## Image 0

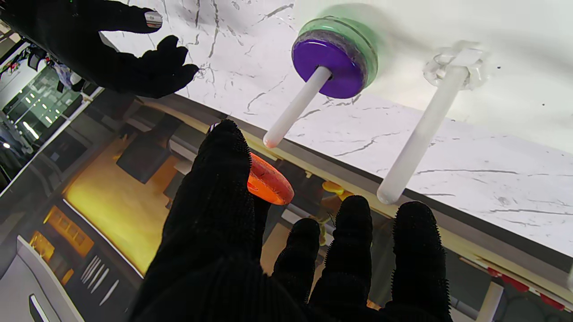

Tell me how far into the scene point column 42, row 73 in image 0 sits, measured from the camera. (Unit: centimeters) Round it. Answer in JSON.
{"result_cm": 421}
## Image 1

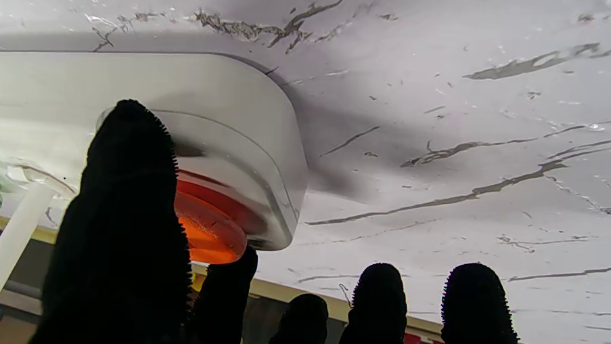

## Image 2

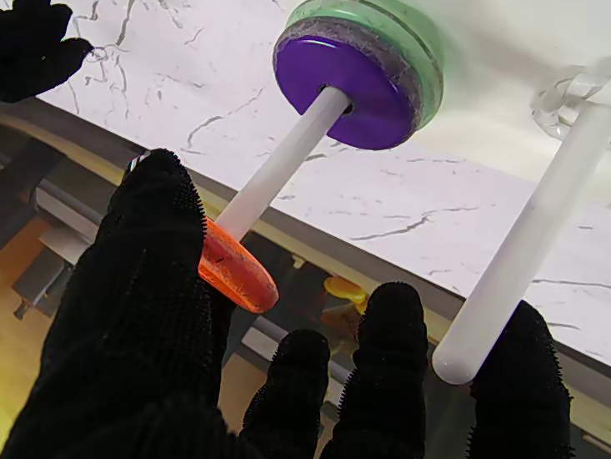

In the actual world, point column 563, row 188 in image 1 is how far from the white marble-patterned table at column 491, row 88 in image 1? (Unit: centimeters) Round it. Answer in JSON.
{"result_cm": 6}
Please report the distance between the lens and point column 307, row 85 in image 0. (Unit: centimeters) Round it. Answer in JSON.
{"result_cm": 16}
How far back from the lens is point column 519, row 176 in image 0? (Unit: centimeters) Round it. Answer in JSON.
{"result_cm": 22}
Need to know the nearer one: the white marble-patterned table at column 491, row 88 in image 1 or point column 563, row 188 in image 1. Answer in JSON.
{"result": "white marble-patterned table at column 491, row 88 in image 1"}
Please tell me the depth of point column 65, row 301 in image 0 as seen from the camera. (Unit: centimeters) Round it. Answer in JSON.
{"result_cm": 74}
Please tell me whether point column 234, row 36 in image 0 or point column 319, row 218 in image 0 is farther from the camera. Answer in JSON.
{"result": "point column 319, row 218 in image 0"}
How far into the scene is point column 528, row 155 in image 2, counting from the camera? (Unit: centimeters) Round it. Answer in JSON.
{"result_cm": 17}
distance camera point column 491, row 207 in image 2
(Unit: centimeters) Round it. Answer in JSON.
{"result_cm": 26}
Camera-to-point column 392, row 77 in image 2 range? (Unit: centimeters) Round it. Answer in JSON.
{"result_cm": 14}
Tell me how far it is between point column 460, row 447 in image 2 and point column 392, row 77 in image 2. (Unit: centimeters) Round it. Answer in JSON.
{"result_cm": 53}
